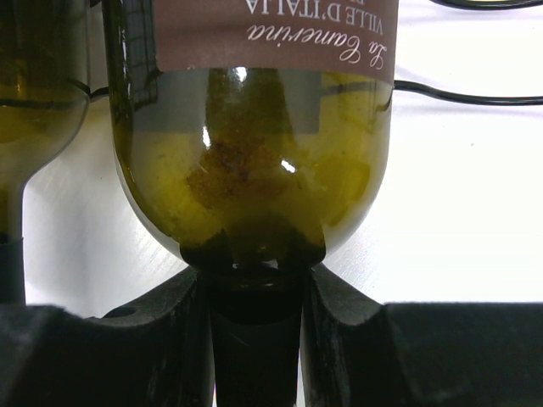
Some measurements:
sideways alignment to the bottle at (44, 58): Left: 62 mm.
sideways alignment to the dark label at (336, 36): Right: 21 mm.
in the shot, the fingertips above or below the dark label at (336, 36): Below.
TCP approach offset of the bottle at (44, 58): 15 mm.
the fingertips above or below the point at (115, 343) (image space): Above.
